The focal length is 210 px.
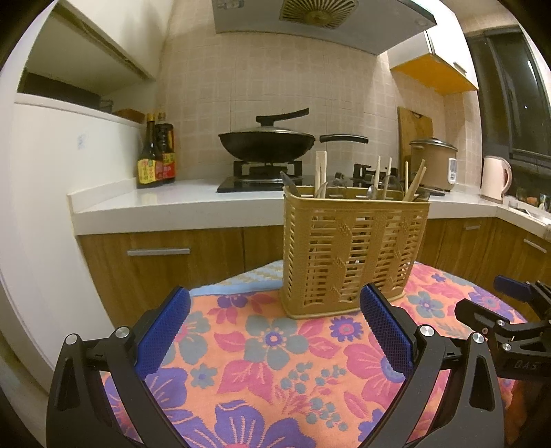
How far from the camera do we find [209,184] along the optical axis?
2.060ft

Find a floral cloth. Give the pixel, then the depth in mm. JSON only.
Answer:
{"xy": [262, 358], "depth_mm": 181}

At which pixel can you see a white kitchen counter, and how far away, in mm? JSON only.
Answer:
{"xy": [172, 203], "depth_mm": 346}

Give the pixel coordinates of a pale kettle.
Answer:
(496, 177)

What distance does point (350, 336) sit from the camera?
20.6 cm

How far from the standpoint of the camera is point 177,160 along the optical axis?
0.848 m

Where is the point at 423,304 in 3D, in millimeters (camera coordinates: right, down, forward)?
(218, 111, 241)

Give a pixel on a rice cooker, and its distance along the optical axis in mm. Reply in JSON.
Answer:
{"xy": [435, 164], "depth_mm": 739}

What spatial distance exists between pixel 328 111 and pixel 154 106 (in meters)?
0.819

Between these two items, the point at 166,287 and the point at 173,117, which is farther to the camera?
the point at 173,117

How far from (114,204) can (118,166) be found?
0.245m

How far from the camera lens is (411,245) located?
23.3 centimetres

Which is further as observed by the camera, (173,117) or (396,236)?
(173,117)

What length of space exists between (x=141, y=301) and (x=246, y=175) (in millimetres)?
493

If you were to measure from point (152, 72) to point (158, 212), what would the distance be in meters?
0.790

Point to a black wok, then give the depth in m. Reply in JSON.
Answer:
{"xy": [267, 141], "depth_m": 0.537}

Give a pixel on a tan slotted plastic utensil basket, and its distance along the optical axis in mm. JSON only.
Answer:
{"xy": [351, 252], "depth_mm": 215}

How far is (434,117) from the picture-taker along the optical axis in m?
0.971

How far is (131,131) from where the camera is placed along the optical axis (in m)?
0.572

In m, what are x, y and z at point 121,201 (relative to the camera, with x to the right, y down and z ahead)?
(-0.363, -0.064, 0.401)

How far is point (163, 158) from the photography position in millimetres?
668

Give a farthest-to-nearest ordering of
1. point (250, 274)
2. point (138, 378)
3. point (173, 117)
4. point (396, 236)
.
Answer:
point (173, 117) → point (250, 274) → point (396, 236) → point (138, 378)

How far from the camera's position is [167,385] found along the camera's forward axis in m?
0.136
